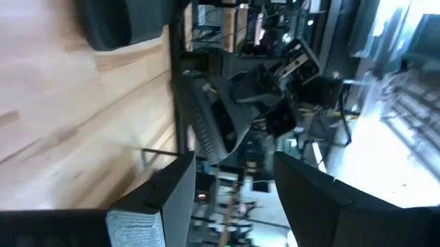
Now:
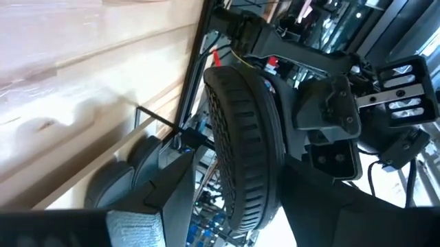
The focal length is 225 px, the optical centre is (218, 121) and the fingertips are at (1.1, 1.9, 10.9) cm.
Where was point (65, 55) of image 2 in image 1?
[82, 115]
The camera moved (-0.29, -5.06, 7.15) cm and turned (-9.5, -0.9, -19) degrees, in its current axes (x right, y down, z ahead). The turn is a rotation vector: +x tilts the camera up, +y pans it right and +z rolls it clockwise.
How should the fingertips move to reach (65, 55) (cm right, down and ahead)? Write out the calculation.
Match in image 1: (82, 115)
Lens distortion: small
Without the rotation = (82, 115) rotated by (9.5, 0.9, 19) degrees = (98, 33)
Disparity in x = 98 - 65 = 33 px
Pixels from centre = 98 - 218 = -120 px
Depth = (focal length * move right - pixels from centre * move ahead) / disparity = (225 * (-0.29) - (-120) * 7.15) / 33 = (-65.25 - (-858)) / 33 = 792.75 / 33 = 24.0 cm
Right of the camera ~ -16.6 cm
Down from the camera ~ -7.2 cm
Offset = (right, down, depth) - fingertips = (-16.6, -7.2, 24.0) - (1.1, 1.9, 10.9) = (-17.7, -9.1, 13.1) cm
Would the fingertips close on that exact spot? no
